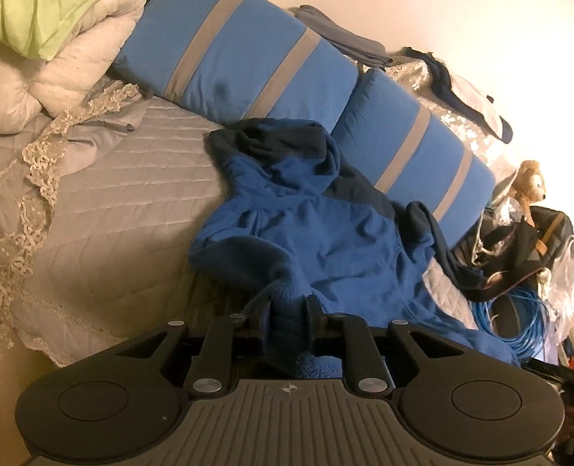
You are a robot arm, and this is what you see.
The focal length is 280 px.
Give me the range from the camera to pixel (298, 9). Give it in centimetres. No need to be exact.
69 cm.
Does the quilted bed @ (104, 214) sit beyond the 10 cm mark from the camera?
Yes.
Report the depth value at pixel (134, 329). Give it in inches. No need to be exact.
10 in.
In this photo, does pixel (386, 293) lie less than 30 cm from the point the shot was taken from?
No.
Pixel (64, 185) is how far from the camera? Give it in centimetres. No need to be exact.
28 cm.
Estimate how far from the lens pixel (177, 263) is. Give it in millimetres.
320 mm.
